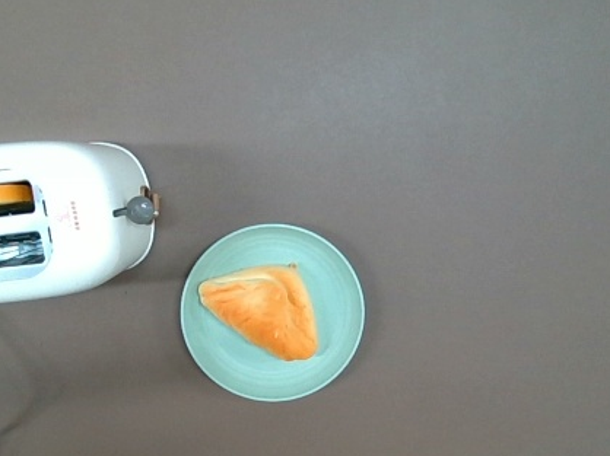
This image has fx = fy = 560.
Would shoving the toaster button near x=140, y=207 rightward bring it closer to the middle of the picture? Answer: yes
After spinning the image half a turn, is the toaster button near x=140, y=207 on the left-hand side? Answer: no
